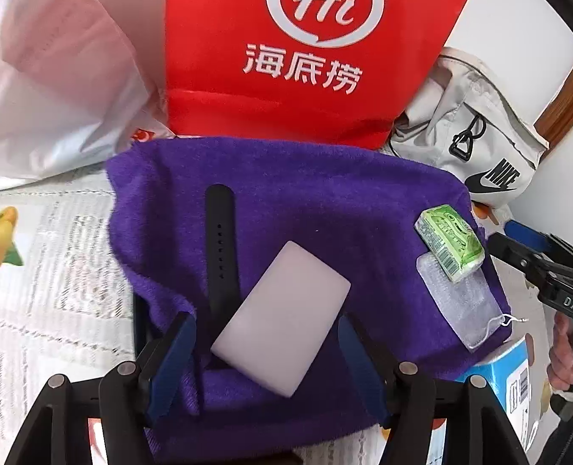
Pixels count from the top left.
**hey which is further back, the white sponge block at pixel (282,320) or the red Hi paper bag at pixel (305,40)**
The red Hi paper bag.

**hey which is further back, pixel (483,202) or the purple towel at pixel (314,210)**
Pixel (483,202).

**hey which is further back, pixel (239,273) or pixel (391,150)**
Pixel (391,150).

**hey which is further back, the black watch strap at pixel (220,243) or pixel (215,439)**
The black watch strap at pixel (220,243).

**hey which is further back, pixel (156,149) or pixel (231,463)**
Pixel (156,149).

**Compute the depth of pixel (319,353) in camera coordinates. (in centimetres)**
16.0 cm.

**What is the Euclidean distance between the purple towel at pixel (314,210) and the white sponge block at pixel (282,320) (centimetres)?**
11.2 cm.

